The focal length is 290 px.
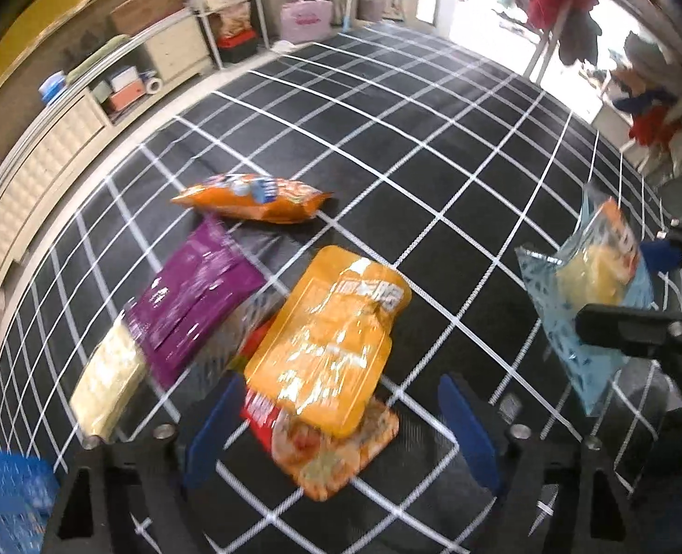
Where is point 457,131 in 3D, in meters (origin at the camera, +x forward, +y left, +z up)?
(0.208, -0.100, 0.127)

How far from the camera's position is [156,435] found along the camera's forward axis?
59mm

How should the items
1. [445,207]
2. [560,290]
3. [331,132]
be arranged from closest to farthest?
[560,290]
[445,207]
[331,132]

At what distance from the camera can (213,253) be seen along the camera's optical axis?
5.12 inches

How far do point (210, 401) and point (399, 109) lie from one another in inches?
10.03

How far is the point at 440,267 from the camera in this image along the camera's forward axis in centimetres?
16.2

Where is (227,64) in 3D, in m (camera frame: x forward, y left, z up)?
(1.083, 0.582, 1.114)

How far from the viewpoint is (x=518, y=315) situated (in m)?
0.148

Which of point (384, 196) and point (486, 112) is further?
point (486, 112)

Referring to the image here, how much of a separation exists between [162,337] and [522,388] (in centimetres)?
19.7

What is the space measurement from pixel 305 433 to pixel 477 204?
0.179 meters

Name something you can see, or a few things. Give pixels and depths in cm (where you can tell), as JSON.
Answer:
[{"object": "orange chip bag", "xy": [253, 200], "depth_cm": 16.0}, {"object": "blue basket", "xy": [2, 499]}, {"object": "pale yellow bar", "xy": [109, 383], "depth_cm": 12.4}, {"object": "red packet", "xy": [331, 453], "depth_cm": 12.1}, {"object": "orange-yellow packet", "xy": [331, 337], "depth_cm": 13.5}, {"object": "purple packet", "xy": [192, 299], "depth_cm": 12.3}]

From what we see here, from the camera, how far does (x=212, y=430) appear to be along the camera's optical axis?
0.232ft

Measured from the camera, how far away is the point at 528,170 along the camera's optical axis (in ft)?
0.632

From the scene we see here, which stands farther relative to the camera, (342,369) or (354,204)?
(354,204)

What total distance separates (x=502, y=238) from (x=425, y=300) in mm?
74

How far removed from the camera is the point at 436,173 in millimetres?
189

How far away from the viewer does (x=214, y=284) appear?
12.6 cm
